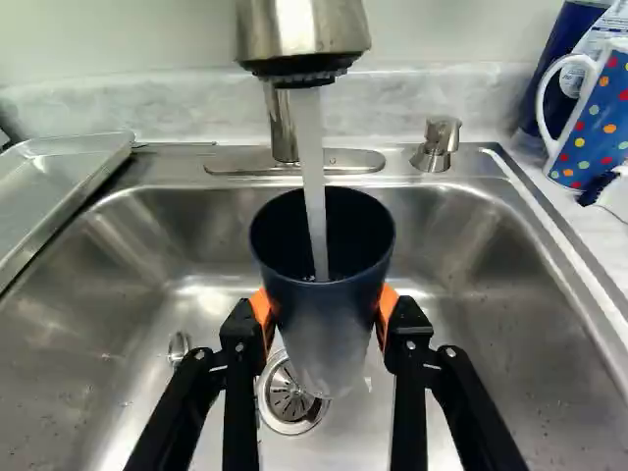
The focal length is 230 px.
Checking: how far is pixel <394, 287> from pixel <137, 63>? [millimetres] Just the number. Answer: 540
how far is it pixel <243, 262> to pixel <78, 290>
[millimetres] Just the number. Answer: 213
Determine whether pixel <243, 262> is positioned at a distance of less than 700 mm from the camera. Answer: Yes
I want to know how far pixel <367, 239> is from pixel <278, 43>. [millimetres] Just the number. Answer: 103
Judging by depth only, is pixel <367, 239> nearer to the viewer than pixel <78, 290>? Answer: Yes
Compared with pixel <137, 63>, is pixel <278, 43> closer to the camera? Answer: Yes
